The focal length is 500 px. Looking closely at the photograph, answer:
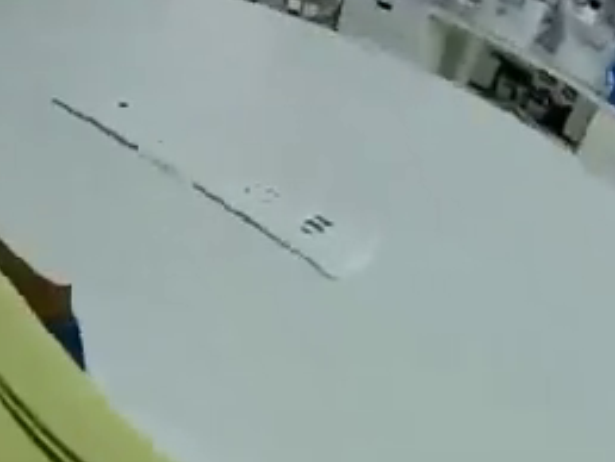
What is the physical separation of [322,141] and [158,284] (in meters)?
0.24

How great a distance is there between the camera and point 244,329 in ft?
0.77

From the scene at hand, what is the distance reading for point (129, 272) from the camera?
24.3 cm

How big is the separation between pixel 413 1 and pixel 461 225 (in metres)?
1.89

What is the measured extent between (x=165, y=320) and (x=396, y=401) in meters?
0.12

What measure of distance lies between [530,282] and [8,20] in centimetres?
71.2

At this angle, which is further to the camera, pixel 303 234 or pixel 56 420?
pixel 303 234

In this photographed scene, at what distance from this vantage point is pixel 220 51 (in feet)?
1.97

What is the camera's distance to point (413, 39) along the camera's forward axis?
2.04m

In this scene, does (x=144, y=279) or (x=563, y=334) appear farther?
(x=563, y=334)

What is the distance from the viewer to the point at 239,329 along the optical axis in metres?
0.23

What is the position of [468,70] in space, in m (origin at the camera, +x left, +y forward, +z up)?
(-1.000, 2.818, 0.958)

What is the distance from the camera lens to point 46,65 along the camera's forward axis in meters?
0.45

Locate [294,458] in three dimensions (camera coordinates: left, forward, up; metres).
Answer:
(0.002, 0.188, -0.090)

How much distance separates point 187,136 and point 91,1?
1.814ft

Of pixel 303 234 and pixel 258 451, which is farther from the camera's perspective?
pixel 303 234

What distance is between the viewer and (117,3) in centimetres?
74.8

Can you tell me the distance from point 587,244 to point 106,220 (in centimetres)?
45.6

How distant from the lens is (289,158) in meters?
0.40

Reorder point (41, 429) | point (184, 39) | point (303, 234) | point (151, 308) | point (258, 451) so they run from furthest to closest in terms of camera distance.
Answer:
point (184, 39), point (303, 234), point (151, 308), point (258, 451), point (41, 429)

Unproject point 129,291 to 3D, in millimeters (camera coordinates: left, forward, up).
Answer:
(86, 232, -29)

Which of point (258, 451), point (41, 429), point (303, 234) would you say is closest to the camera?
point (41, 429)

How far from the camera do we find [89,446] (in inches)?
5.99
